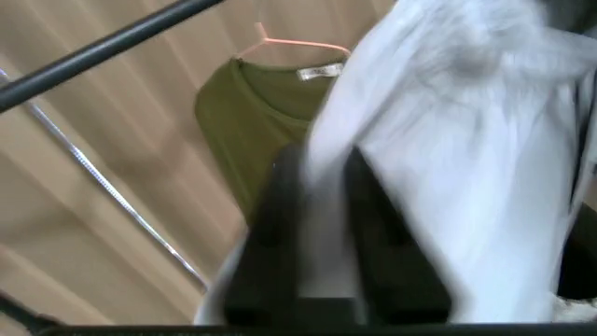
Query: How far into the scene is the spot at pixel (48, 130), counting from the camera?
Result: Approximately 476 mm.
Query: Can you tell if the spot at pixel (57, 177) is closer to the camera than the spot at pixel (185, 294)?
Result: Yes.
Query: Let me know whether the spot at pixel (120, 110) is farther from the camera than 280 mm.
Result: Yes.
Query: Give me the range from the camera to the spot at pixel (114, 225).
Result: Approximately 582 mm.
